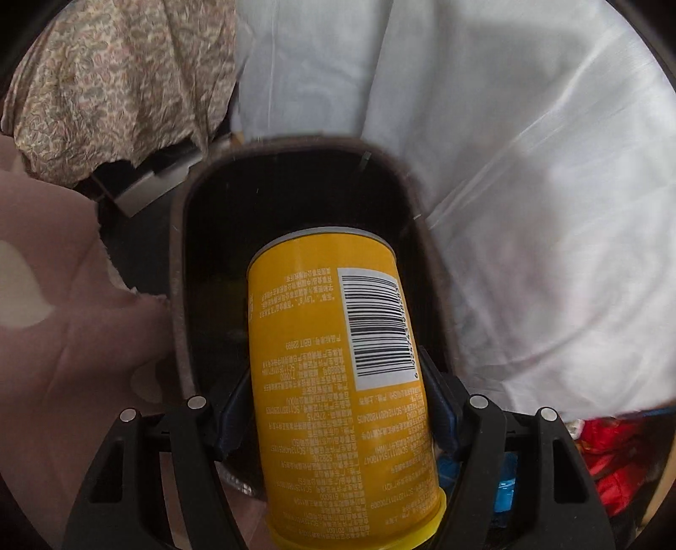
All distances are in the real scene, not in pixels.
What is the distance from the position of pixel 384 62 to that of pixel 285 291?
214 mm

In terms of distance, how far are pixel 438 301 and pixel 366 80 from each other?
0.723 feet

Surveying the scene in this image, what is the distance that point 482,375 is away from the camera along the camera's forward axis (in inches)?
8.94

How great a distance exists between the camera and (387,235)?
263 millimetres

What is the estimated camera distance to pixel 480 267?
0.595 feet

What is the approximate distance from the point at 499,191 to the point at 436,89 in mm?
88

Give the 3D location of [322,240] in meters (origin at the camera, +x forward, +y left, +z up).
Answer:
(0.085, 0.006, 0.014)

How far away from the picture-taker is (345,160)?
22.7 centimetres

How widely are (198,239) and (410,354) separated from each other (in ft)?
0.63

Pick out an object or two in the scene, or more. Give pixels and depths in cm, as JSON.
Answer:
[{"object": "yellow cylindrical can", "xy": [338, 360], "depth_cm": 7.2}, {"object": "dark oval woven-sided waste bin", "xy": [296, 178], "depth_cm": 24.2}]

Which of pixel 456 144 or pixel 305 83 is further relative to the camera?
pixel 305 83

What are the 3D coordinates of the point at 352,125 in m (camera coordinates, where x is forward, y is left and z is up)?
(0.247, -0.014, 0.174)

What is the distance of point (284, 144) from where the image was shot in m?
0.21

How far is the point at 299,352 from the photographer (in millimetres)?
74

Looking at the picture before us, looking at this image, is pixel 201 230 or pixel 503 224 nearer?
pixel 503 224

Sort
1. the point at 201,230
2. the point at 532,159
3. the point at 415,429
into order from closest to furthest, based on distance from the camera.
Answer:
the point at 415,429
the point at 532,159
the point at 201,230

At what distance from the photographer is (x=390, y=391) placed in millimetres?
72

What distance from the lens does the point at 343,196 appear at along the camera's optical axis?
0.28 metres
